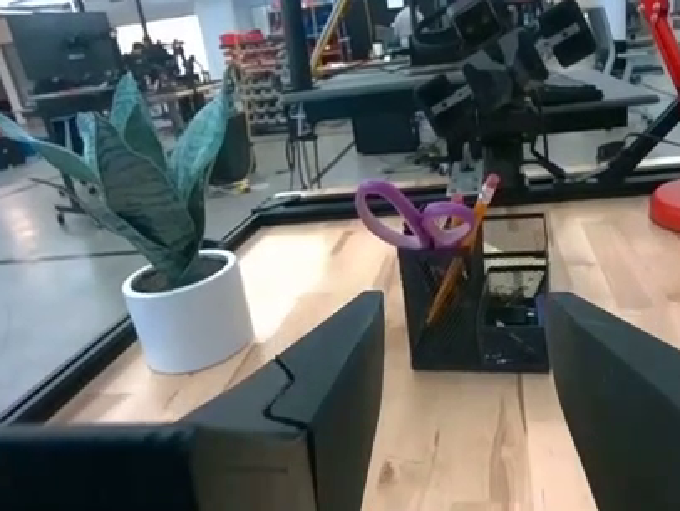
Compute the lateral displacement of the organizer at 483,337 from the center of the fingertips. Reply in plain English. Measured left/right from the fingertips, the organizer at 483,337 sits 3.6cm right.
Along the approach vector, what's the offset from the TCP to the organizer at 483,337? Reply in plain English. The forward distance from the fingertips along the gripper's axis to the organizer at 483,337 is 24.5cm.
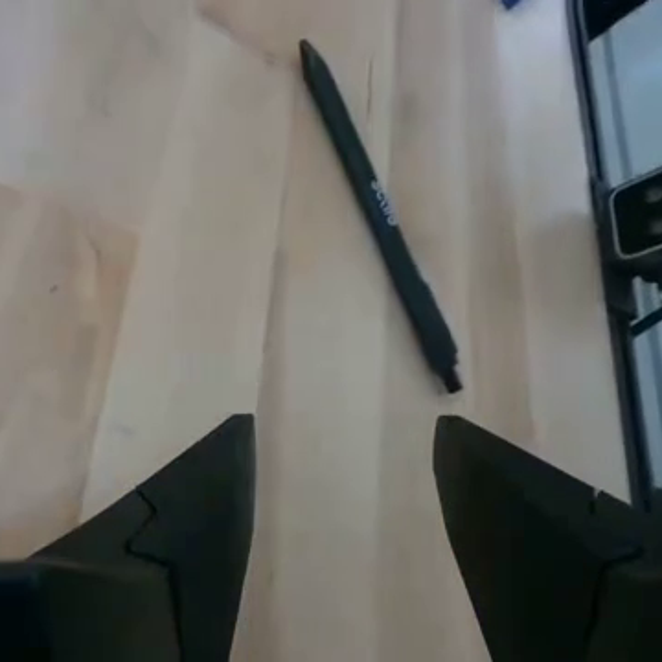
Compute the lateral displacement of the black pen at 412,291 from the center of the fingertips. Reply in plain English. Measured left/right from the fingertips, the black pen at 412,291 sits 3.3cm right.
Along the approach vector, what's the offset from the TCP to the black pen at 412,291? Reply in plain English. The forward distance from the fingertips along the gripper's axis to the black pen at 412,291 is 11.5cm.
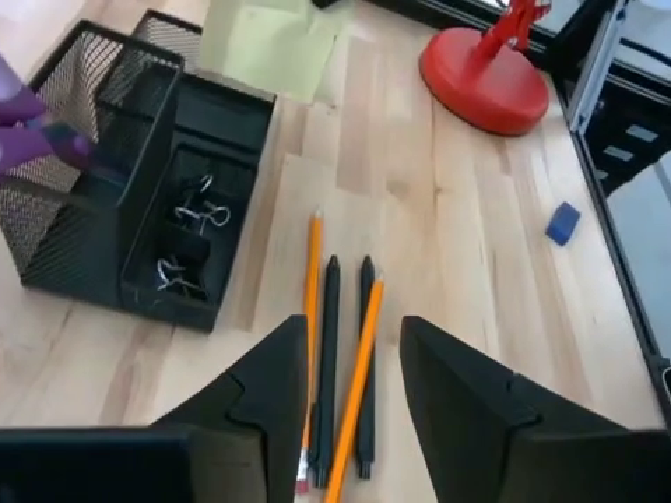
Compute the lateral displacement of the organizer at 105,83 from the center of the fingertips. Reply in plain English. Measured left/right from the fingertips, the organizer at 105,83 sits 12.6cm left.
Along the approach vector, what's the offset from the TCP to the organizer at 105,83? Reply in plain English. The forward distance from the fingertips along the gripper's axis to the organizer at 105,83 is 16.7cm.
